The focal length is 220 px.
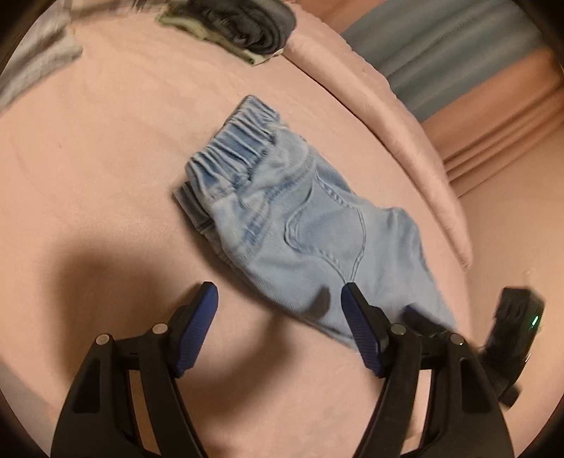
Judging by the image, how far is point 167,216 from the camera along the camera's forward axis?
13.1 centimetres

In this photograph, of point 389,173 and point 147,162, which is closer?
point 147,162

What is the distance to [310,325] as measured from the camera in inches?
6.32

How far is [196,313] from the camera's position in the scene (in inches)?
3.43

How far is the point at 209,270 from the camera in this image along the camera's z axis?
13.6 centimetres

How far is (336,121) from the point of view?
0.40 meters

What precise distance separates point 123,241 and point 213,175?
0.07 metres

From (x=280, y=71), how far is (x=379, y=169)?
303 millimetres

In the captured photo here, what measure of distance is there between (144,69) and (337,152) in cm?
30.8

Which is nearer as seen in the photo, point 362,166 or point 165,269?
point 165,269

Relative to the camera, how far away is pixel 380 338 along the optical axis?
0.07 m

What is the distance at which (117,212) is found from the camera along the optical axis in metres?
0.11

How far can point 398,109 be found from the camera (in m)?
0.76

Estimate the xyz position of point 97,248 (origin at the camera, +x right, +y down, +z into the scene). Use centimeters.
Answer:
(-11.0, 1.1, 9.4)

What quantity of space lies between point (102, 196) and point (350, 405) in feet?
0.89

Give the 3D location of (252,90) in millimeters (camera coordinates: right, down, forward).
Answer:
(-44, -203, 266)

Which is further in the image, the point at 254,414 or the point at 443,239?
the point at 443,239

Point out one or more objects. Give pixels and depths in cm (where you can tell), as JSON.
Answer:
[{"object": "pink bed", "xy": [105, 175], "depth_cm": 11.0}, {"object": "pants", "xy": [300, 229]}]
